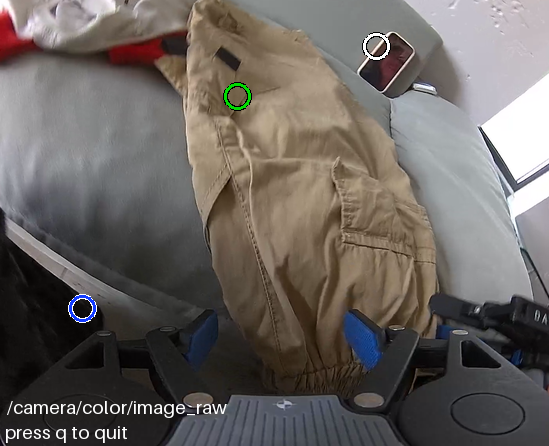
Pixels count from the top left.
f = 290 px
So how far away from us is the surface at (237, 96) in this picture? I'd estimate 8.2in.
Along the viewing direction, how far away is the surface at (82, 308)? The surface at (82, 308) sits about 11.1in away.
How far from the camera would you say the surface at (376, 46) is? It's roughly 21.9in from the lens.
